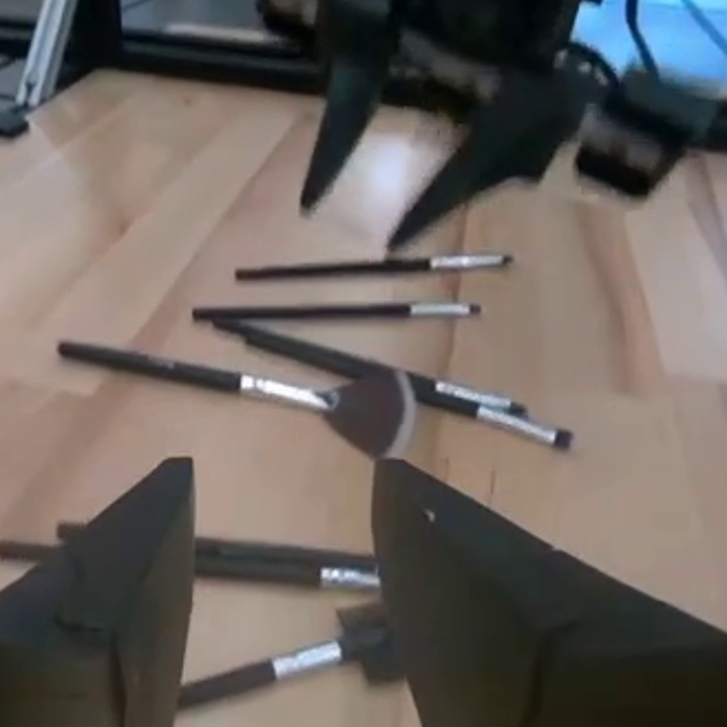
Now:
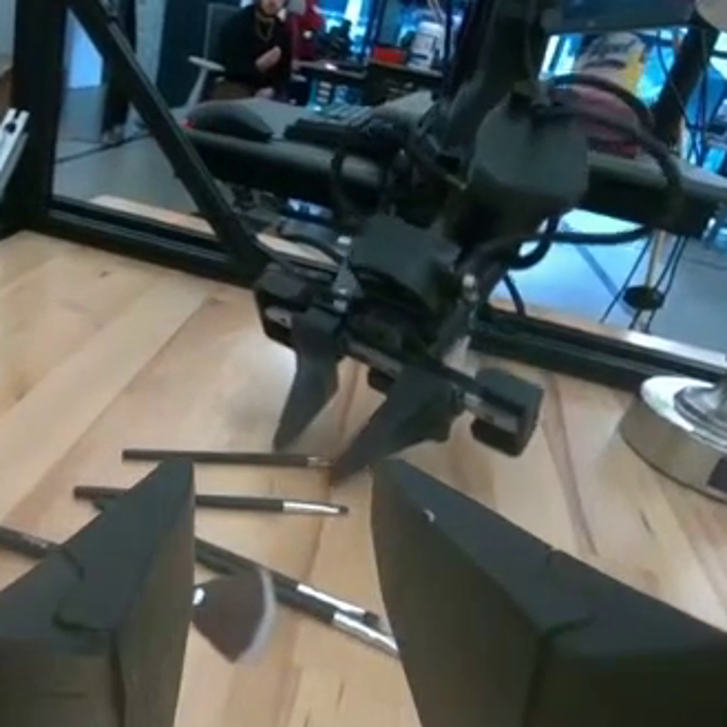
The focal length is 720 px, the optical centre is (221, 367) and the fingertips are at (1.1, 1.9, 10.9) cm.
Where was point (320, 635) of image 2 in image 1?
[465, 429]
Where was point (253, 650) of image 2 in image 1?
[396, 447]
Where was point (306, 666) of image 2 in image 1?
[452, 458]
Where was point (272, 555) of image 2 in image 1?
[406, 357]
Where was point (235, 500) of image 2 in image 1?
[359, 306]
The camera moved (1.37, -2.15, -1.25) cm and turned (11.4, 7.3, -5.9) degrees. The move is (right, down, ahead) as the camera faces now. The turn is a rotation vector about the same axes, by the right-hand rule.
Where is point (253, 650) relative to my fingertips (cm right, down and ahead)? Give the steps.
In image 1: (396, 447)
Lens distortion: small
Corrected for the turn = (396, 447) rotated by (-11.4, -7.3, 5.9) degrees = (290, 607)
Shift in y = 607 - 650 = -43 px
Pixels from centre = 607 - 367 = 240 px
Depth = (focal length * move down - pixels from centre * move ahead) / shift = (720 * (-2.15) - 240 * (-1.25)) / (-43) = (-1548 - (-300)) / (-43) = -1248 / (-43) = 29.0 cm
Right of the camera = (x - centre x) * depth / focal length = (253 - 221) * 29.0 / 720 = 1.3 cm
Down from the camera = (y - centre y) * depth / focal length = (650 - 367) * 29.0 / 720 = 11.4 cm
Offset = (right, down, depth) - fingertips = (1.3, 11.4, 29.0) - (1.1, 1.9, 10.9) = (0.2, 9.5, 18.1) cm
Between the fingers? no
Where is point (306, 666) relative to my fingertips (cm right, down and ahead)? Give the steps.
In image 1: (452, 458)
Lens distortion: small
Corrected for the turn = (452, 458) rotated by (-11.4, -7.3, 5.9) degrees = (345, 623)
Shift in y = 623 - 666 = -43 px
Pixels from centre = 623 - 367 = 256 px
Depth = (focal length * move down - pixels from centre * move ahead) / shift = (720 * (-2.15) - 256 * (-1.25)) / (-43) = (-1548 - (-320)) / (-43) = -1228 / (-43) = 28.6 cm
Right of the camera = (x - centre x) * depth / focal length = (306 - 221) * 28.6 / 720 = 3.4 cm
Down from the camera = (y - centre y) * depth / focal length = (666 - 367) * 28.6 / 720 = 11.9 cm
Offset = (right, down, depth) - fingertips = (3.4, 11.9, 28.6) - (1.1, 1.9, 10.9) = (2.3, 10.0, 17.7) cm
Between the fingers? no
